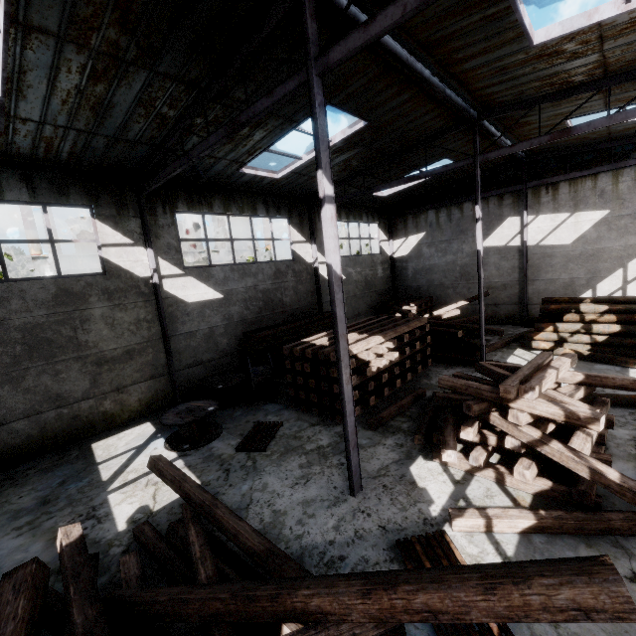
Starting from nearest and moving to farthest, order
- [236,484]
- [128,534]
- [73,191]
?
[128,534]
[236,484]
[73,191]

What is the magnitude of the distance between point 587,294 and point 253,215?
1633 centimetres

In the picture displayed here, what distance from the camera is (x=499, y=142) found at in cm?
1275

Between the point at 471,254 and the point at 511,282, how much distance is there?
2.66 m

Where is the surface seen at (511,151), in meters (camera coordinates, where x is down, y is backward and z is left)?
(-5.23, -9.98, -6.07)

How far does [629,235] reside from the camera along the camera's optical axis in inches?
556

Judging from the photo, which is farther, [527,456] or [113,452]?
[113,452]

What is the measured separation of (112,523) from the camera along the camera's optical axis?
5977mm

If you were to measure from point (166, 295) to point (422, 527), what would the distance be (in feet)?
33.3

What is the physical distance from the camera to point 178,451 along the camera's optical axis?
27.1 feet

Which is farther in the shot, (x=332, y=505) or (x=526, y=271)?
(x=526, y=271)

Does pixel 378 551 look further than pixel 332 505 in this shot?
No

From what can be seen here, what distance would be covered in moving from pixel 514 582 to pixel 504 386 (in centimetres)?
414

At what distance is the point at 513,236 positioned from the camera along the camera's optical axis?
56.1ft

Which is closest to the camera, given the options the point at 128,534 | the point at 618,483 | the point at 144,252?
the point at 618,483

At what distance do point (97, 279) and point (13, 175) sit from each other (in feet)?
10.4

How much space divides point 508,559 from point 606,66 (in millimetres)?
11040

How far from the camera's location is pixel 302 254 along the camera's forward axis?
52.3 feet

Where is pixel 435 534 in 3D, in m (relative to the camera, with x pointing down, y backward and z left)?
(3.31, -4.87, -1.80)

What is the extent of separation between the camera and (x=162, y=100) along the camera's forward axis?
23.2 feet

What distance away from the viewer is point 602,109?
34.3ft

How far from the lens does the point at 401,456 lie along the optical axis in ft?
23.1

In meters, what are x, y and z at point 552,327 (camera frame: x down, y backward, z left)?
(0.38, -12.65, -9.31)
